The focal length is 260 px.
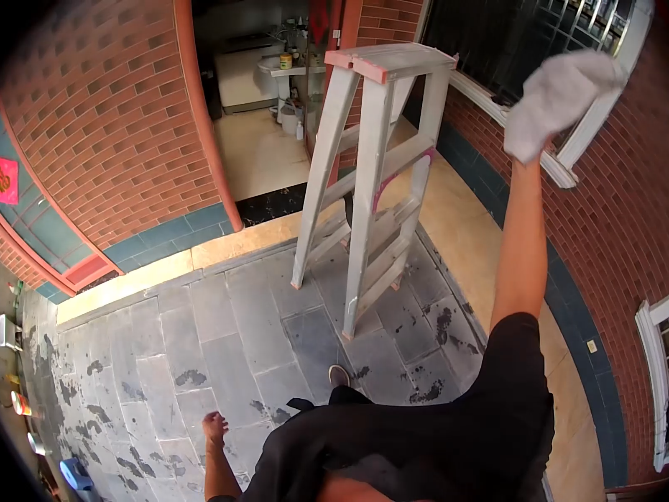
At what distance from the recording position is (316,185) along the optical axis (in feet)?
2.621

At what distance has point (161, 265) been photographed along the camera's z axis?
5.404ft

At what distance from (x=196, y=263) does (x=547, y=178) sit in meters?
2.614

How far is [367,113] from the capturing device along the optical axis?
0.494 m

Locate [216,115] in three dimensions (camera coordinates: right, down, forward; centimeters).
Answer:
(-142.9, -157.6, 249.8)

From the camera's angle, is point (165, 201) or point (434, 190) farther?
point (434, 190)

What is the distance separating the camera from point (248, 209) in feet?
6.170

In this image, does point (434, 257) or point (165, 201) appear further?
point (434, 257)

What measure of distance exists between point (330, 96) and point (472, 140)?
2.002 m

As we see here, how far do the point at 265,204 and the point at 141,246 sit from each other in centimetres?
103.8

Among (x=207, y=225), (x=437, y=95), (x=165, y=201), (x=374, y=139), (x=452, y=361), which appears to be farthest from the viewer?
(x=207, y=225)

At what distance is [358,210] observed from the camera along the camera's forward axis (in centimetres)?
71.5

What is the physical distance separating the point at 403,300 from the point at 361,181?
1.194m

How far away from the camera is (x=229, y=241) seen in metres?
1.776

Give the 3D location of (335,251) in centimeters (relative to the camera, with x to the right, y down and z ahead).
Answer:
(0.9, 0.1, 174.0)

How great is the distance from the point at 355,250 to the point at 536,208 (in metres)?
0.616

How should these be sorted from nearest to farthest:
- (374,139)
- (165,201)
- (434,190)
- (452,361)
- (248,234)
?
(374,139) < (165,201) < (452,361) < (248,234) < (434,190)

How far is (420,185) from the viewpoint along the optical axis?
93.5 centimetres

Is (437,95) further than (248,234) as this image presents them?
No

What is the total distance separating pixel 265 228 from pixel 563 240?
228.9 centimetres

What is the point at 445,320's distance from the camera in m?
1.601

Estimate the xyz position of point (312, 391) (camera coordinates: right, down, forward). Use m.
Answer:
(-0.142, 0.823, 1.340)

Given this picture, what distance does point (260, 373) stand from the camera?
1.369 meters
